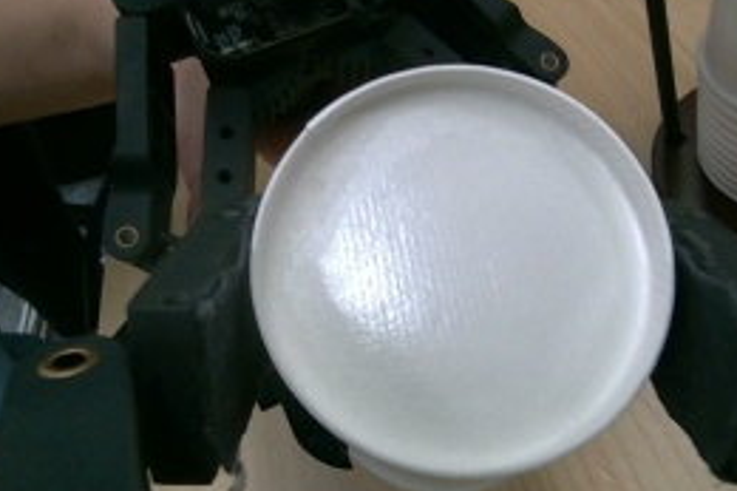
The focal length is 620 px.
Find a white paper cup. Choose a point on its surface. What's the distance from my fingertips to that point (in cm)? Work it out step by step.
Where the fingertips would meet: at (447, 242), depth ~ 11.2 cm
White paper cup: at (463, 273), depth ~ 7.9 cm
Ahead = object depth - fingertip depth = 7.9 - 11.2 = -3.3 cm
Right of the fingertips ~ 0.0 cm
Down from the fingertips ~ 0.2 cm
Total distance = sqrt(ahead**2 + right**2 + down**2) = sqrt((-3.3)**2 + 0.0**2 + 0.2**2) = 3.3 cm
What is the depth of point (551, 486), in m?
0.20
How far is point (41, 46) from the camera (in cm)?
24.6
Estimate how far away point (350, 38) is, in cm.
14.5
